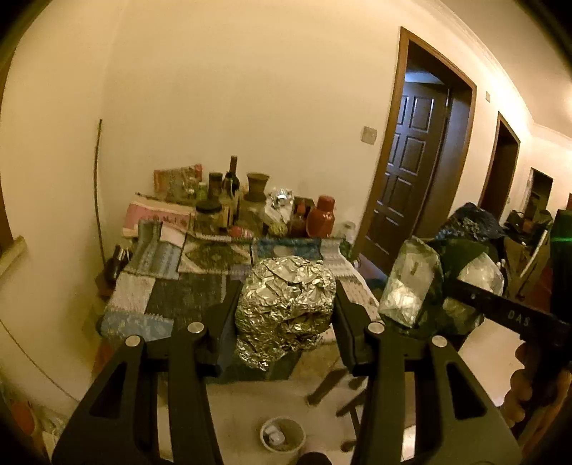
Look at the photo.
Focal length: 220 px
What's the distance to the surface at (424, 173) from the camera position? Give it in cm. Number only. -> 154.0
Tell me the distance from the camera to the surface at (306, 219). Give it in cm. Number only. -> 83.3
Who is nearer to the camera, the surface at (375, 332) or the surface at (295, 261)? -> surface at (375, 332)
From the surface at (200, 135), how far is the surface at (375, 332)? Give it in cm. Number only. -> 98.4
From where the camera stands, is the surface at (200, 135) or the surface at (389, 317) closer? -> surface at (389, 317)
Between the surface at (389, 317) and the surface at (306, 219), how far is it? Give it in cm. Number only. -> 66.4
